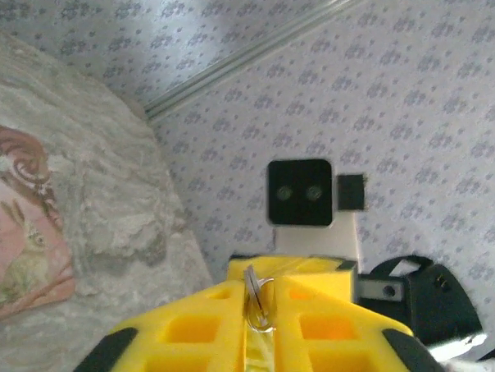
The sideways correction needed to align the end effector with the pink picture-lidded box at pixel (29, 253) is 19.9 centimetres to the left.
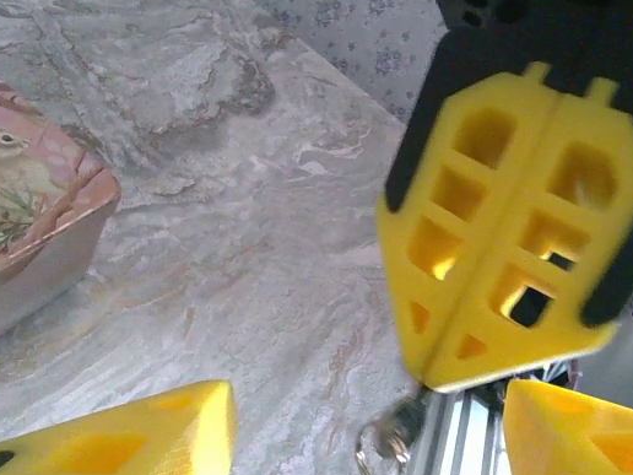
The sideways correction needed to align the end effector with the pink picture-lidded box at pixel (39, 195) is 16.4 centimetres to the left.
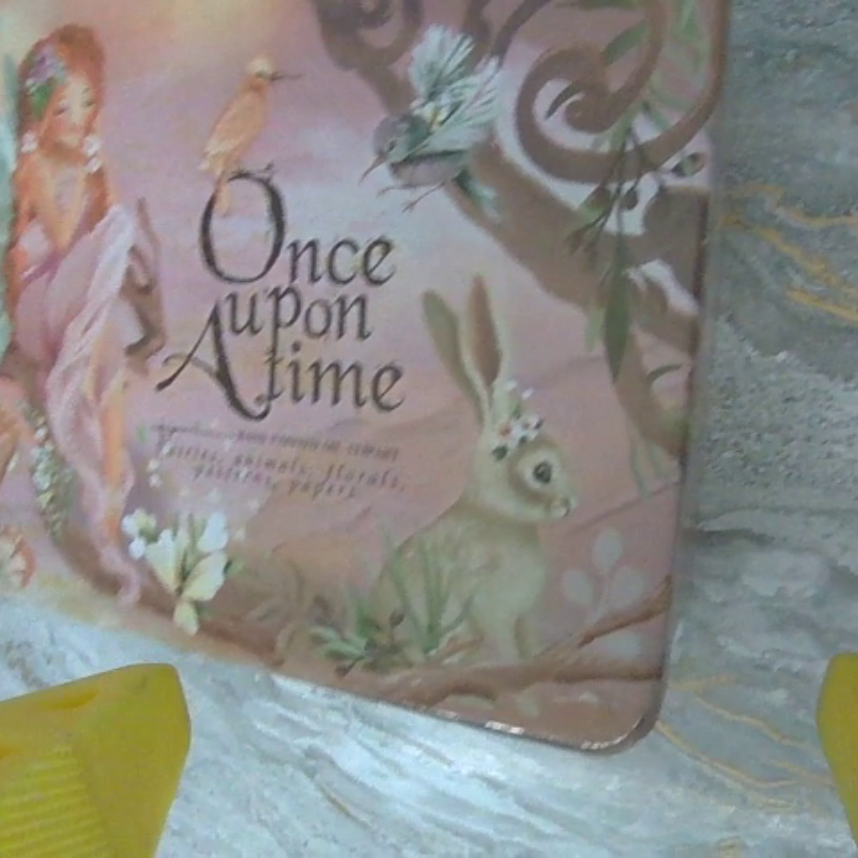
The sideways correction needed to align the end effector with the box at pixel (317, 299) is 4.3 centimetres to the left.
